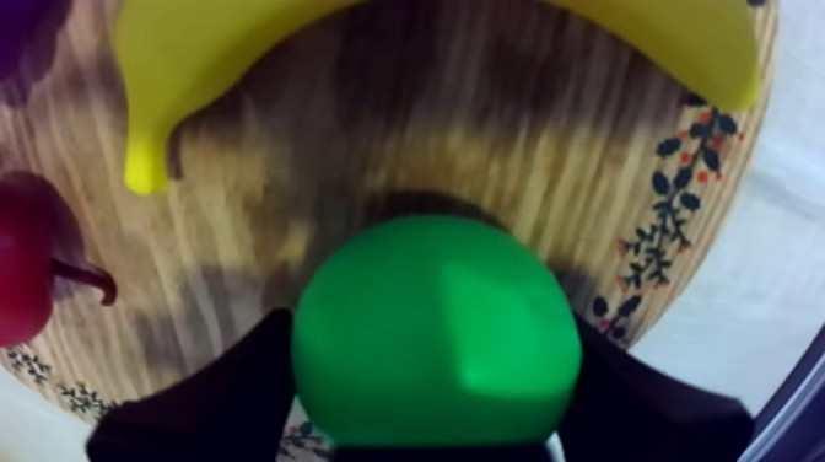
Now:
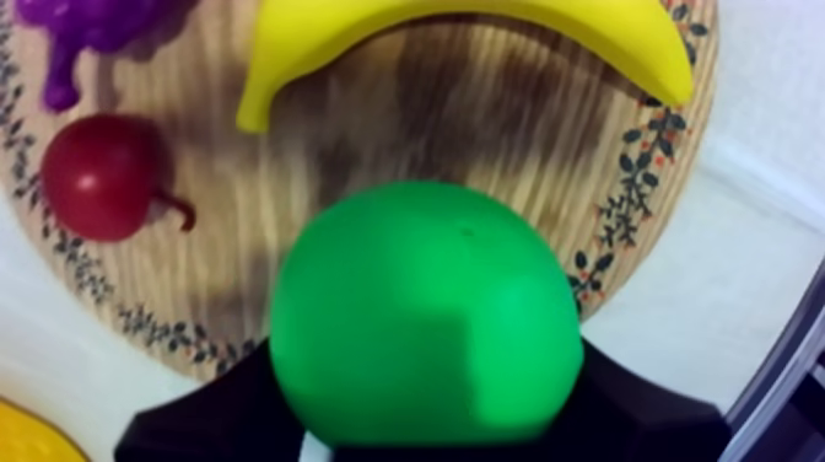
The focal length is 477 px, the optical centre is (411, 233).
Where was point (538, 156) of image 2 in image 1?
[542, 183]
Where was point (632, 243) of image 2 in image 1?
[665, 281]
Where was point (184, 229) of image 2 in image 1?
[105, 303]
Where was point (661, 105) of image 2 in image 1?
[706, 103]
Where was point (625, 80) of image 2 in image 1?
[660, 71]
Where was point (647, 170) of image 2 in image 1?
[687, 190]
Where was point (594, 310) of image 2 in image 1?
hidden
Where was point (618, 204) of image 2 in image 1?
[649, 236]
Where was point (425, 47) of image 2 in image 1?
[371, 42]
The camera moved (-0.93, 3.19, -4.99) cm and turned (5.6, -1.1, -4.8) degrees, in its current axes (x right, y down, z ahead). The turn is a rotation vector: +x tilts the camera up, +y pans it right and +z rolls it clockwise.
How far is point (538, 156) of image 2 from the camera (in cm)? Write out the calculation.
Same point in image 1: (542, 183)
Lens distortion: small
Corrected for the turn = (542, 183) rotated by (-5.6, 1.1, 4.8) degrees = (553, 241)
Shift in y = 241 - 156 = 85 px
Pixels from centre = 241 - 233 = 8 px
Depth = (focal length * move down - pixels from centre * move ahead) / shift = (477 * 3.19 - 8 * (-4.99)) / 85 = (1521.63 - (-39.92)) / 85 = 1561.55 / 85 = 18.4 cm
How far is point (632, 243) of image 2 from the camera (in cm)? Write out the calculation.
Same point in image 1: (665, 281)
Lens distortion: too large to triangulate
Depth by eye ~ 18.5 cm
